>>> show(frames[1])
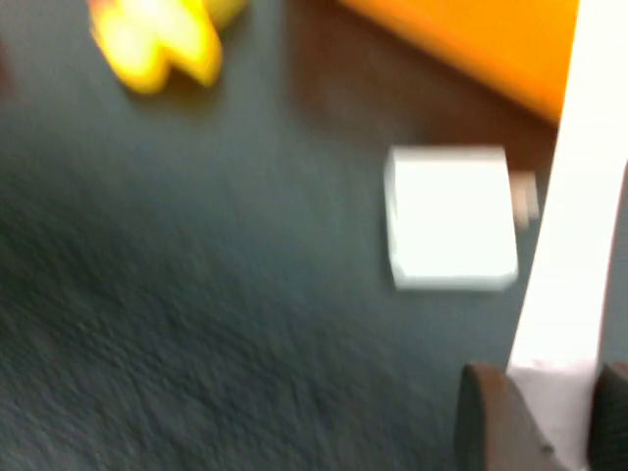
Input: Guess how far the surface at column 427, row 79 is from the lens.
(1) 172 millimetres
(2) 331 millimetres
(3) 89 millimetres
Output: 2
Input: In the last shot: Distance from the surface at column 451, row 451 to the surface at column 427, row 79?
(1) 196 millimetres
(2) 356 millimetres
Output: 1
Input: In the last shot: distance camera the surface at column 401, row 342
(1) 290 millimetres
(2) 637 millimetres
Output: 1
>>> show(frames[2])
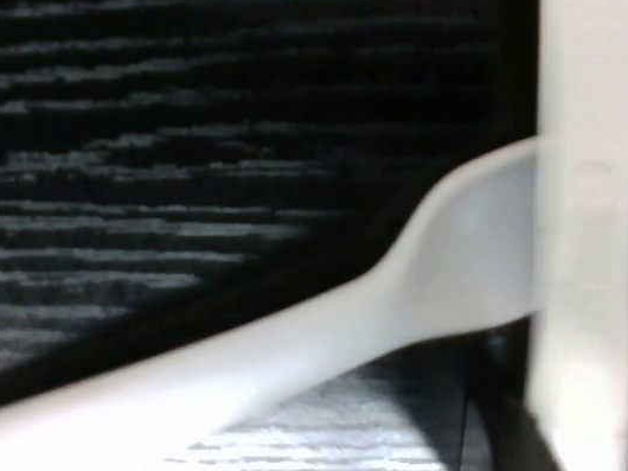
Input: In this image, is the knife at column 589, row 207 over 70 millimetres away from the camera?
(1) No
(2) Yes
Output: 2
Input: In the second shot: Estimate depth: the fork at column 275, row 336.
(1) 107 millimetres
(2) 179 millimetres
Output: 1
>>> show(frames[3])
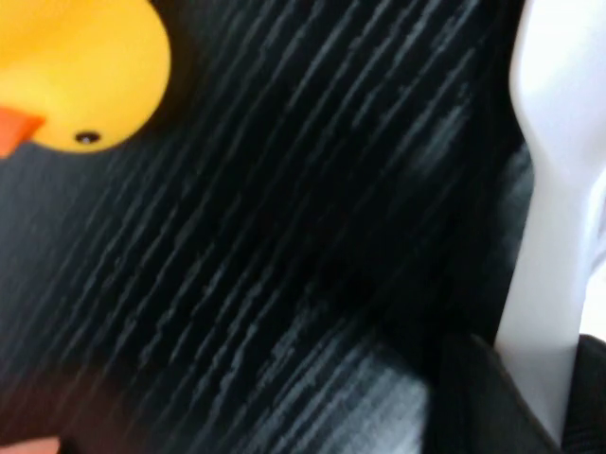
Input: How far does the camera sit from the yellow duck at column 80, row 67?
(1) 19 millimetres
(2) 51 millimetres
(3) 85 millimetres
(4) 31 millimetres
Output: 3
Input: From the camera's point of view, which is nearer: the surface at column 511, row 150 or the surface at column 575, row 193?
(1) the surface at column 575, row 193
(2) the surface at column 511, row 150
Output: 1
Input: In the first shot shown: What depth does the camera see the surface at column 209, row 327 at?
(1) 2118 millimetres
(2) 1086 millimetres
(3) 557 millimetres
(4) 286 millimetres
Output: 4
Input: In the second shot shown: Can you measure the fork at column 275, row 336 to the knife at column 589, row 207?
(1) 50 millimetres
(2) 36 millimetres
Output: 1
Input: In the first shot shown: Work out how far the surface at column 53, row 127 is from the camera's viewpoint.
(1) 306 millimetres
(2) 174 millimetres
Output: 1
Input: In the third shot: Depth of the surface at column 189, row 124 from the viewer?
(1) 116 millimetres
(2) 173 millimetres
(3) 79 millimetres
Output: 1
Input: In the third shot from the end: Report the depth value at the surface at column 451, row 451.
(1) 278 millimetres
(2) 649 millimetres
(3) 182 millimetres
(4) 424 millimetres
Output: 1
